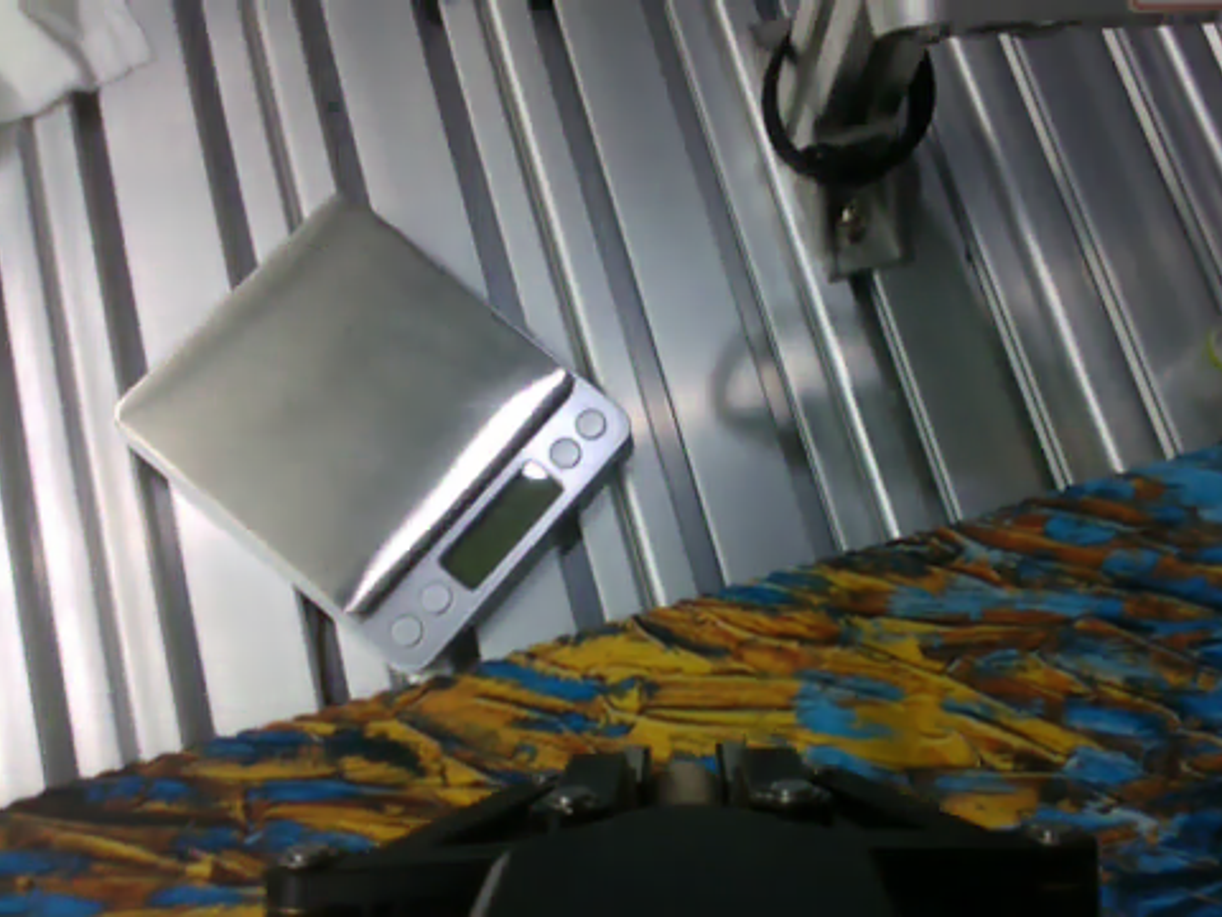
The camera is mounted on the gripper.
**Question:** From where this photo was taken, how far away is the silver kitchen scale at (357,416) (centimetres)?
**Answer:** I'd say 35.2 centimetres.

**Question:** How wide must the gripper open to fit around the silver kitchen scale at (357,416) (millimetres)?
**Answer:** 123 millimetres, roughly.

